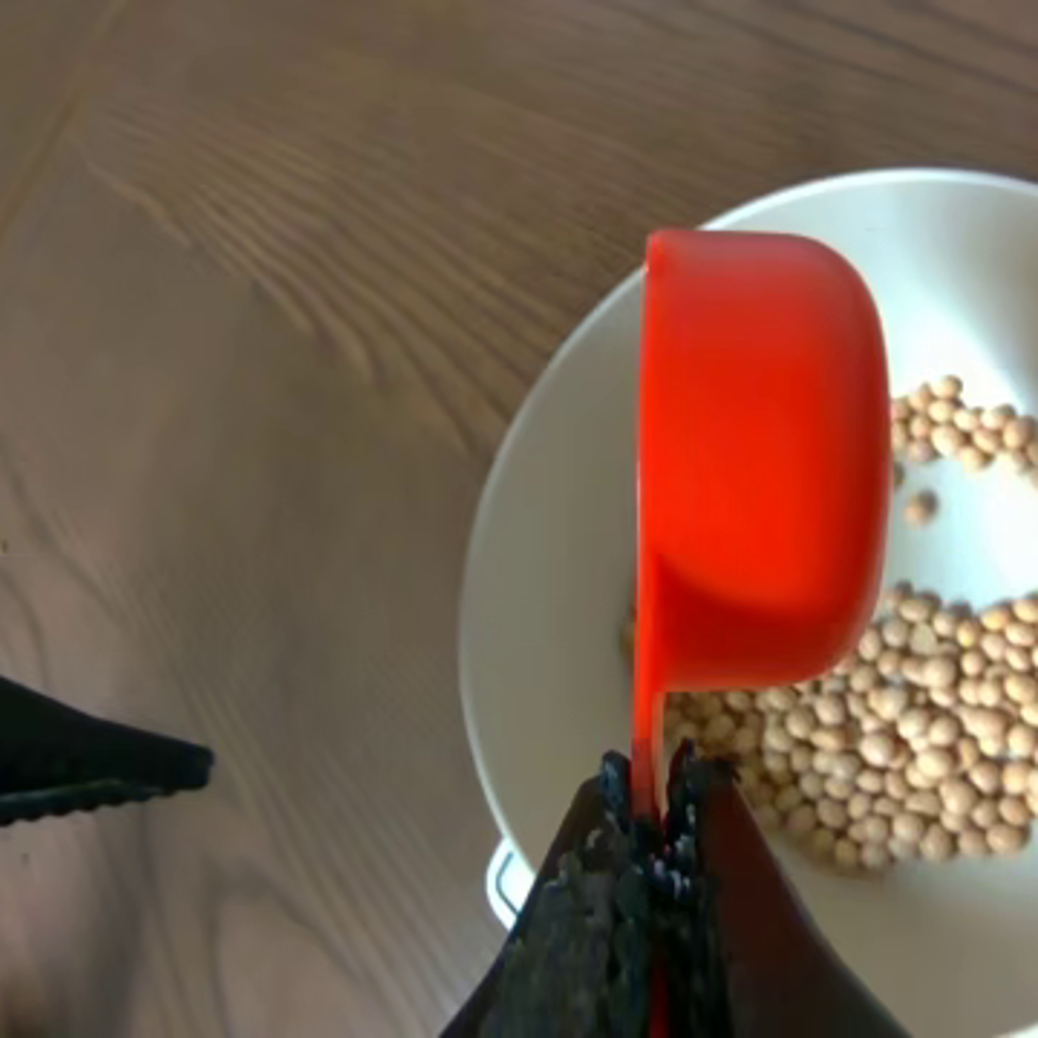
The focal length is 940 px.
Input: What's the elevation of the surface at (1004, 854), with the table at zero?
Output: 0.044 m.
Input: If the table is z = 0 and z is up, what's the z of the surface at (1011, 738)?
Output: 0.046 m.
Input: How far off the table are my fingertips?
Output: 0.180 m.
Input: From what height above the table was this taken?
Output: 0.265 m.
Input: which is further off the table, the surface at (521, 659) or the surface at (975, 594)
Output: The surface at (521, 659).
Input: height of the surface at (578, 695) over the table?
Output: 0.076 m.
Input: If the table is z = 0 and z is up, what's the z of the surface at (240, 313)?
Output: 0.000 m.
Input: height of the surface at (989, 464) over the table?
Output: 0.044 m.
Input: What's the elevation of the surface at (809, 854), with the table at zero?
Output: 0.045 m.
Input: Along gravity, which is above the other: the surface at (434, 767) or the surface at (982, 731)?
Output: The surface at (982, 731).
